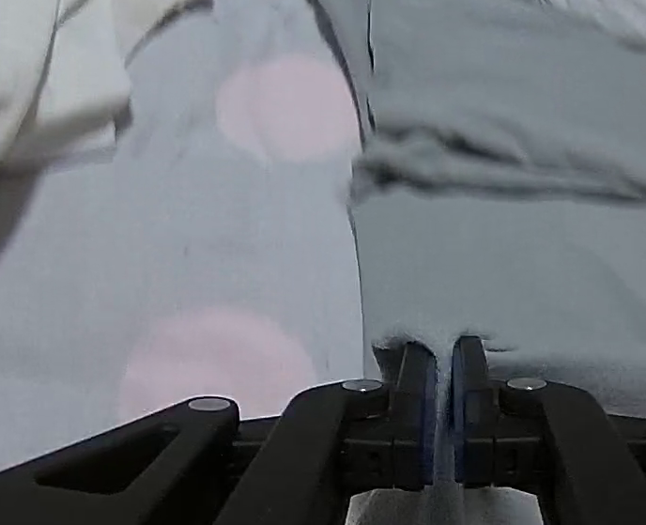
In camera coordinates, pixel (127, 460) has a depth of 0.089 m.
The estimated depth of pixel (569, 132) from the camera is 0.330 m.
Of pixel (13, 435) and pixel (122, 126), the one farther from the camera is pixel (122, 126).
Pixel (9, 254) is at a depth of 0.264 m.
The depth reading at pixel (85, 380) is 0.242 m.
